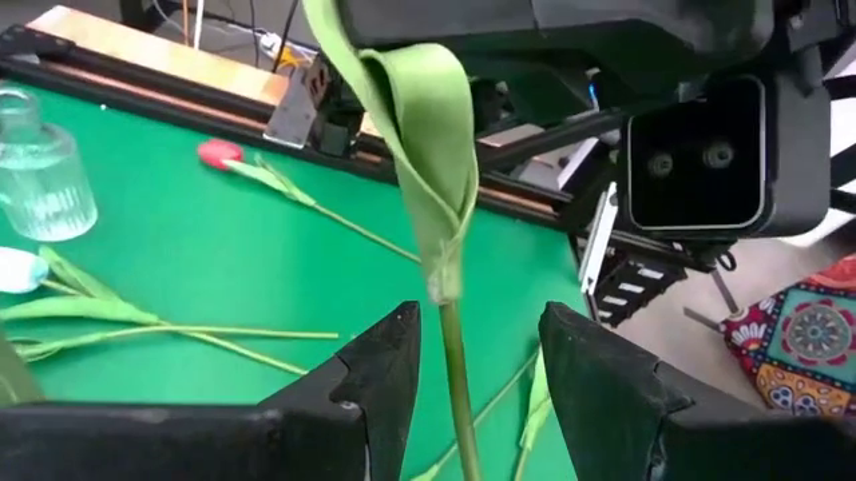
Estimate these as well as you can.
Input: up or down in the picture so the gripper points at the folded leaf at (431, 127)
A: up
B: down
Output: A
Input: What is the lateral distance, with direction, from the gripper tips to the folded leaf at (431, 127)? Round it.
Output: Left 0.01 m
